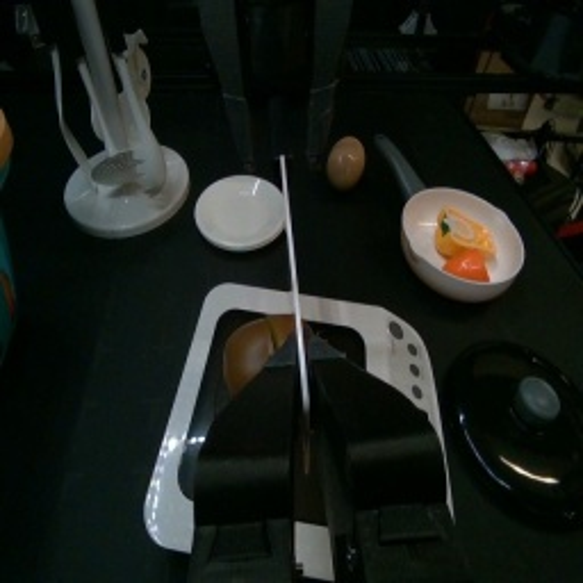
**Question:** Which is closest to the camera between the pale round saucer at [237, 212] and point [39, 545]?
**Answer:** The nearer one is point [39, 545].

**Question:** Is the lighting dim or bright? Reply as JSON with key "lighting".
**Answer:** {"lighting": "dim"}

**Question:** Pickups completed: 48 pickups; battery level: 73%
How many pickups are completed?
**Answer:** 48 pickups have been completed.

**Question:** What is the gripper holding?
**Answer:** It appears to be holding a thin, pale stick-like object between its jaws.

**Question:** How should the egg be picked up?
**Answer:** Grip it gently around its sides with light, even pressure so the shell doesn't crack.

